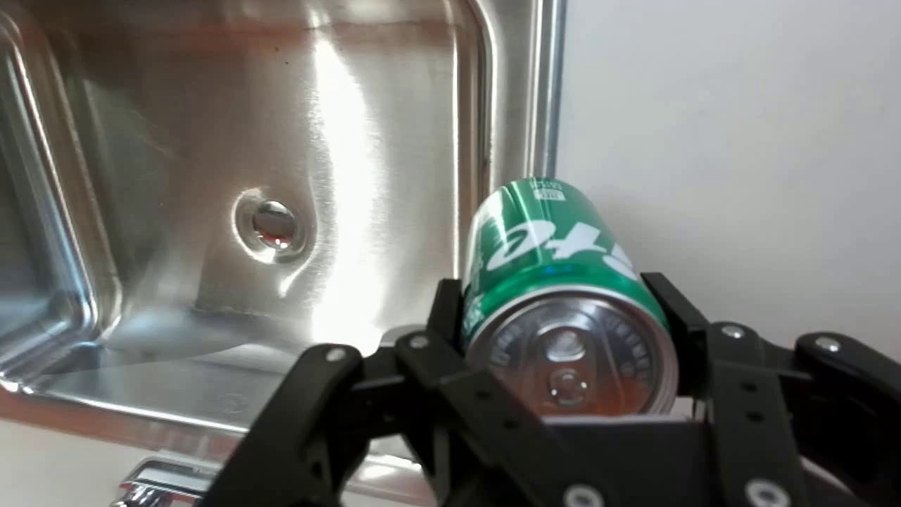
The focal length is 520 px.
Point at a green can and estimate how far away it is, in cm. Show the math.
Position in the image: (564, 321)
Edges: (464, 297), (652, 297)
Apparent size = 652 - 464 = 188 px
Actual size: about 4.9 cm
Depth = focal length * actual size / apparent size = 520 * 4.9 / 188 = 13.6 cm
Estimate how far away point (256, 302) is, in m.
0.470
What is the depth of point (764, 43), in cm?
21.2
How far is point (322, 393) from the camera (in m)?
0.103
